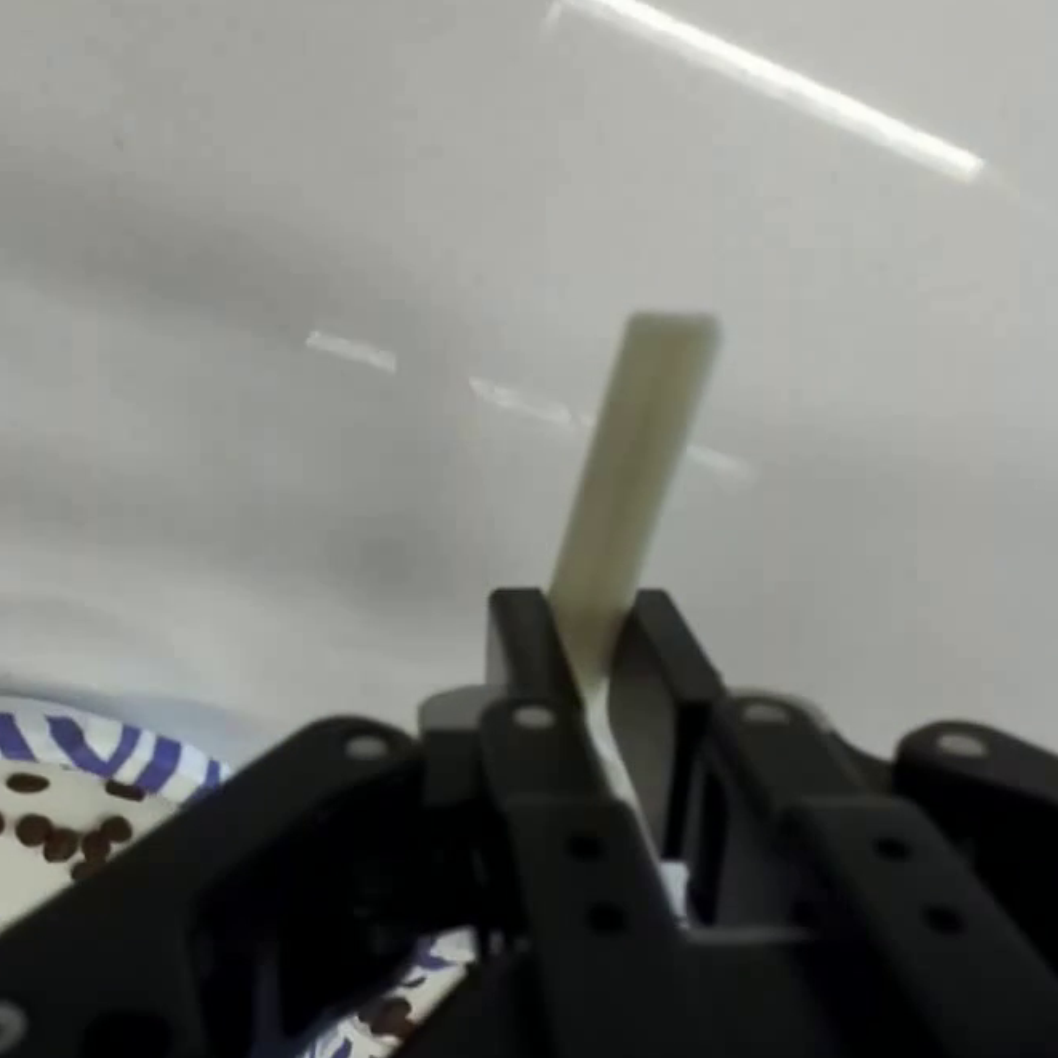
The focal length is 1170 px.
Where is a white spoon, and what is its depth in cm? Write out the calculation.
Position in the image: (639, 464)
Edge pixels: (579, 485), (660, 511)
Size in the image = sqrt((660 - 579)^2 + (511 - 485)^2) = 85 px
True size ≈ 1.1 cm
Depth = focal length * true size / size in the image = 1170 * 1.1 / 85 = 15.1 cm
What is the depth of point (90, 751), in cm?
22.0
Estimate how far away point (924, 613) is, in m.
0.28
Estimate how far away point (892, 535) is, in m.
0.26
